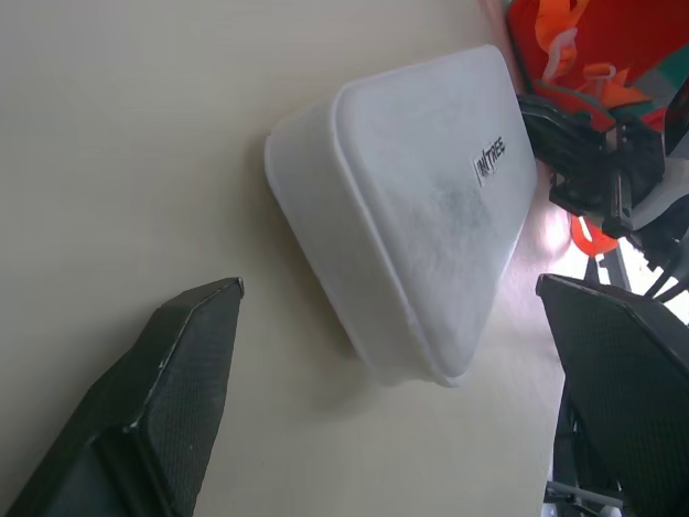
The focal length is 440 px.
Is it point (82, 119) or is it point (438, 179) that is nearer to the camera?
point (82, 119)

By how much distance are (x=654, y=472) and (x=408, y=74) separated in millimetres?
102

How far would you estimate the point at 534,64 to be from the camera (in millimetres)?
374

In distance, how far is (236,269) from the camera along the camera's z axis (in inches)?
4.10

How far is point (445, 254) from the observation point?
11.0 centimetres

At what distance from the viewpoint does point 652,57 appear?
1.066 ft

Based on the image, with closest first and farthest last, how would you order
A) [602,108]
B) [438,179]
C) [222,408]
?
[222,408], [438,179], [602,108]

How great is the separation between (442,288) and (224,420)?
5.8 cm

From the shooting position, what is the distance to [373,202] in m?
0.093

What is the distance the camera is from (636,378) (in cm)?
6.7

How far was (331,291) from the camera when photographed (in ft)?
0.353

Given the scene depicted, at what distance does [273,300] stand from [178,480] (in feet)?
0.173

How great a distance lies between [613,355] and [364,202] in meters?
0.054

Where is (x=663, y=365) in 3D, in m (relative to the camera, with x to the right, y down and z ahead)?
(0.046, 0.016, 0.062)

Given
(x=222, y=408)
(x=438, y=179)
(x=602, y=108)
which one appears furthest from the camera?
(x=602, y=108)

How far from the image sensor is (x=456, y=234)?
0.119 m

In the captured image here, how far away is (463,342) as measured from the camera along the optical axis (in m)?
0.108

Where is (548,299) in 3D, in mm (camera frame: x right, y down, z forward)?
(45, 9, 96)

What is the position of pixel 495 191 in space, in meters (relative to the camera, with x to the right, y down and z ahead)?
(0.055, -0.025, 0.159)

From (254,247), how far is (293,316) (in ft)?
0.070

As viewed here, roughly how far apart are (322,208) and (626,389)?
0.066 metres

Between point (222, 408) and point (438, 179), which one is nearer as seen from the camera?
point (222, 408)
